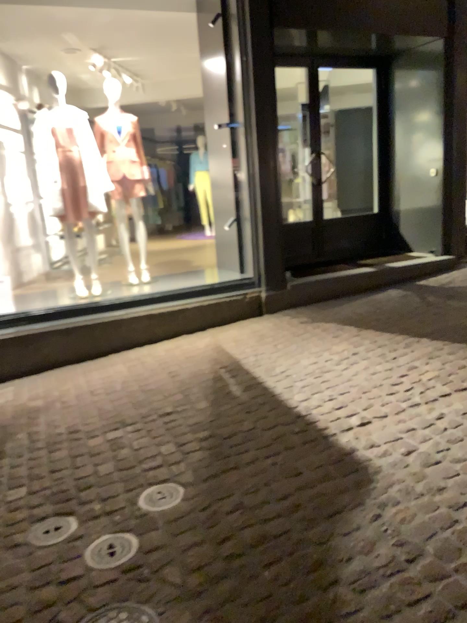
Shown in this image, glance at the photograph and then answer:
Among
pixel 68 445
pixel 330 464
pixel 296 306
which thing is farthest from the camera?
pixel 296 306

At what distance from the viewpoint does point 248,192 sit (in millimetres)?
4746

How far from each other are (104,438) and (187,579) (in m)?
1.25

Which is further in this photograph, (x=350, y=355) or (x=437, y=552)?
(x=350, y=355)

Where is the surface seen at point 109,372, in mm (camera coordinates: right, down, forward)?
(-927, 510, 3943)

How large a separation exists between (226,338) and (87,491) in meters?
2.10

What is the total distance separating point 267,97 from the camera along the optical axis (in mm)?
4652

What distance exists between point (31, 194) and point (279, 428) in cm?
286

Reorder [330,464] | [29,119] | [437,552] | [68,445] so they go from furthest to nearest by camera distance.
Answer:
[29,119] > [68,445] > [330,464] > [437,552]

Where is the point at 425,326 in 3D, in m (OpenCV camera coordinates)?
(1.46, 0.16, 3.96)

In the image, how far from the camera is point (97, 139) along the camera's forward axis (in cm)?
462

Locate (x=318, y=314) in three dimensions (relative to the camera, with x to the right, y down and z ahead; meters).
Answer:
(0.76, 0.08, 4.62)

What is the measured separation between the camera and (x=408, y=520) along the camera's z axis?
6.40ft

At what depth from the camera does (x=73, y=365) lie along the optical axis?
4203 mm

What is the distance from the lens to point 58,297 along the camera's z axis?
4414mm

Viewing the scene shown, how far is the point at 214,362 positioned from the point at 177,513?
1.73 meters

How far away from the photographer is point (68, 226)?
14.7ft

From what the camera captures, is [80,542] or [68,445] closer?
[80,542]

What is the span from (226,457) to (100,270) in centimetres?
272

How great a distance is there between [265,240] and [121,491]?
9.52 feet

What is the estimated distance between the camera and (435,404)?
2.80m

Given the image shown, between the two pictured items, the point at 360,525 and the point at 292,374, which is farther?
the point at 292,374

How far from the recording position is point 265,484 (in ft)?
7.60
